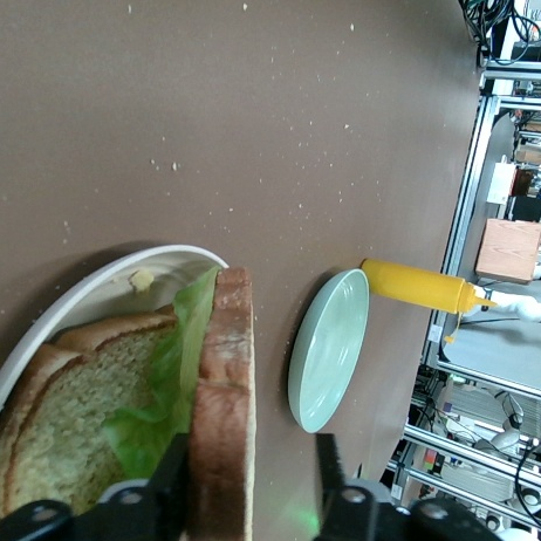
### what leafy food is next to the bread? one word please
lettuce

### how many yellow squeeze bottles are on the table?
there's just one yellow squeeze bottle.

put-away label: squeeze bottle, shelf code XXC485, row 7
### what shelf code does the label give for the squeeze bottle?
shelf code XXC485

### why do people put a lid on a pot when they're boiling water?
it keeps the heat in so the water boils faster.

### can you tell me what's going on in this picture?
a black gripper is at a crumb-covered brown table with bread and lettuce in a white bowl, a pale green dish and a yellow squeeze bottle, with lab equipment in the background.

### How far vertically does the top bread slice near (x=224, y=420) sit from the gripper's forward line, in the gripper's own frame? In cm, please. No need to be exact.
up: 2 cm

